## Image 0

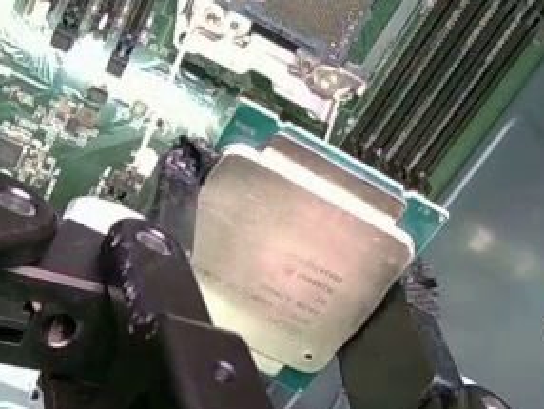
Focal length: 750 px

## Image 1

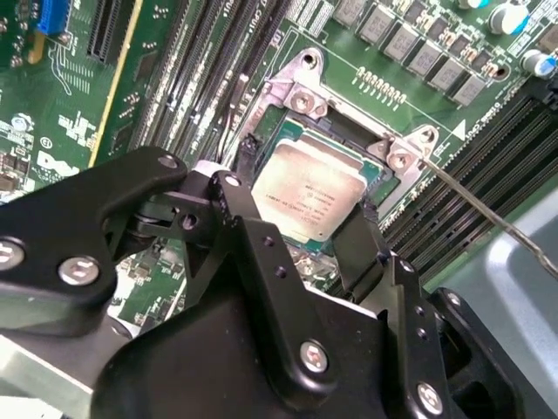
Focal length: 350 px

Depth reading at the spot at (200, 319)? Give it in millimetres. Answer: 67 millimetres
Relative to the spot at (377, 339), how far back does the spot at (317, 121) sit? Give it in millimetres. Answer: 49 millimetres
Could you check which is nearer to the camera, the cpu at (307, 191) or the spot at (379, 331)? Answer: The spot at (379, 331)
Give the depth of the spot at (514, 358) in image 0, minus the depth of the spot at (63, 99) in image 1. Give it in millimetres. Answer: 87 millimetres
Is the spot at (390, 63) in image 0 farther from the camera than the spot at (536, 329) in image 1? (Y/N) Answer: Y
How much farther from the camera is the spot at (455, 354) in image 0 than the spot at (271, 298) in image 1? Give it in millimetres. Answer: 186 millimetres
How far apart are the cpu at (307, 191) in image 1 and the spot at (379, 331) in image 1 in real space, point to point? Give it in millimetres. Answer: 71 millimetres
